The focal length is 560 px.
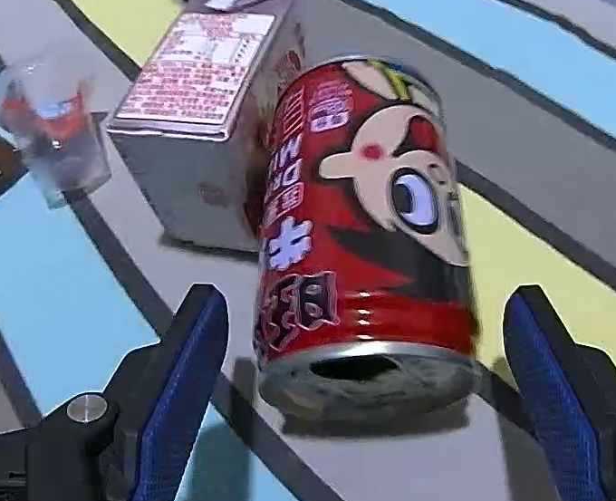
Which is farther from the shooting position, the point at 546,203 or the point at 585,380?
the point at 546,203

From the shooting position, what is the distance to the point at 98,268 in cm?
17.6

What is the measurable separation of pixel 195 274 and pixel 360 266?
0.248 ft

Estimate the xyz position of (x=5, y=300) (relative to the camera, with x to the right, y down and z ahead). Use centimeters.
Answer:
(-10.4, 2.0, 17.2)

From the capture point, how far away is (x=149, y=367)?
0.09m

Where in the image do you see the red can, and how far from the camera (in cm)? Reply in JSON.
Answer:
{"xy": [364, 228], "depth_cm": 11.5}

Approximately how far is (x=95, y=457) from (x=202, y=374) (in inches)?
1.28

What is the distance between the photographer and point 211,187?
149 mm

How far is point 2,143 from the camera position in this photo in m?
0.21

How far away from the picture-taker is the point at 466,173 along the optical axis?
181 millimetres

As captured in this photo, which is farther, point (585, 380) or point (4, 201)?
point (4, 201)

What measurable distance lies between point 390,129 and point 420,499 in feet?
0.30

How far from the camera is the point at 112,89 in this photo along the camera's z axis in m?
0.23

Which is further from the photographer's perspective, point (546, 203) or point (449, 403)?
point (546, 203)

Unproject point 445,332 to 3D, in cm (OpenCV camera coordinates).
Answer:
(2.7, 1.7, 10.8)

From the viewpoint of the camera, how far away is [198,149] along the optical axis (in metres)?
0.14

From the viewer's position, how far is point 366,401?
12.7 cm

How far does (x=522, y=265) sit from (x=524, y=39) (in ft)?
0.38
